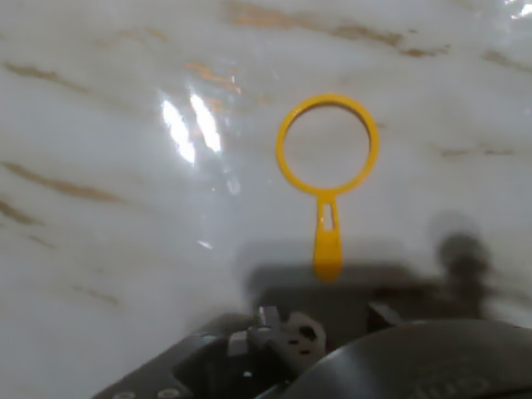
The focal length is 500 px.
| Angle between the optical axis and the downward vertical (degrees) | 5° |
